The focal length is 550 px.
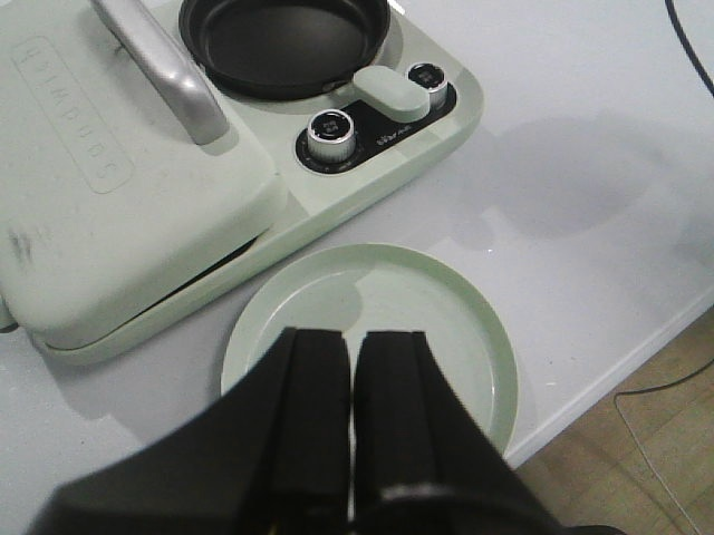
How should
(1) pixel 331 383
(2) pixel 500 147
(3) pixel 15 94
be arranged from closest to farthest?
(1) pixel 331 383 < (3) pixel 15 94 < (2) pixel 500 147

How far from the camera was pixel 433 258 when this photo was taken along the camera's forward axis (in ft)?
1.254

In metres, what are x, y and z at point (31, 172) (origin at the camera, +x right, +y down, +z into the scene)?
(-0.191, -0.041, 0.323)

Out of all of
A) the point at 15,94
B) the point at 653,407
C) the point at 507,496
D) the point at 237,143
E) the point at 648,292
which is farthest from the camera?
the point at 653,407

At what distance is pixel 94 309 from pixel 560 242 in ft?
1.055

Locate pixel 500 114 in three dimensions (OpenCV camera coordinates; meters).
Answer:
(0.126, -0.114, 0.486)

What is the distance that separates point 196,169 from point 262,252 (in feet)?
0.221

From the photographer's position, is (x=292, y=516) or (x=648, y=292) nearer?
(x=292, y=516)

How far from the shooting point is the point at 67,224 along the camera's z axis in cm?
30.6

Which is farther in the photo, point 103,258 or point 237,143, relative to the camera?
point 237,143

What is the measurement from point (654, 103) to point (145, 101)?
426mm

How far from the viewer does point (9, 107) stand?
13.65 inches

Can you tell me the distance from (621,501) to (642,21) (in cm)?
89.0

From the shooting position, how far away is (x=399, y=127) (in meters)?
0.396

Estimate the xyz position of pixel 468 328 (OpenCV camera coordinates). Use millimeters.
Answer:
(75, 58, 373)

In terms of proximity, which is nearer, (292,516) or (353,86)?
(292,516)

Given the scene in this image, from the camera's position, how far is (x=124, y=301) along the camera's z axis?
0.987 ft

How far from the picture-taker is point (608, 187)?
44.5 centimetres

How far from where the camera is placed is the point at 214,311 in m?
0.386

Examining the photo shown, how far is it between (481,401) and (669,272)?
17.8 cm

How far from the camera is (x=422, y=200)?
1.437 ft

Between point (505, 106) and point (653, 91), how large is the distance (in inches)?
5.39

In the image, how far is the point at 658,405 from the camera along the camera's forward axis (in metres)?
1.135
